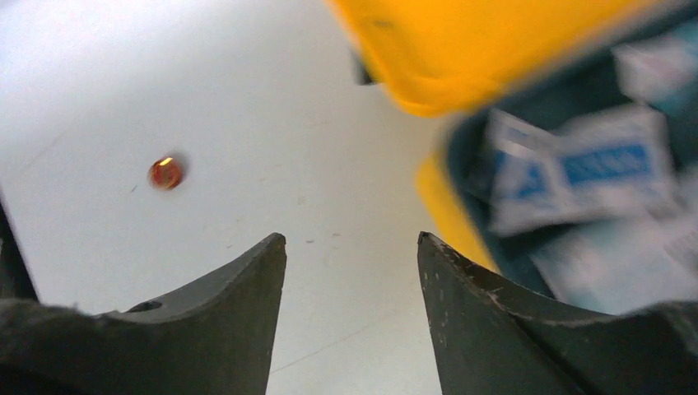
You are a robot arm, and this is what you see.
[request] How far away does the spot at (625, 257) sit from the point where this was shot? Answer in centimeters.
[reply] About 18.8 centimeters.
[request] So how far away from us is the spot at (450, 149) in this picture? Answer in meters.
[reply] About 0.172 meters.
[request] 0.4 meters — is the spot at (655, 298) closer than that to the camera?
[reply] Yes.
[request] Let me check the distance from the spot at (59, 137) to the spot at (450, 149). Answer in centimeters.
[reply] About 33.5 centimeters.
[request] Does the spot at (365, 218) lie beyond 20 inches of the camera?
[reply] No.
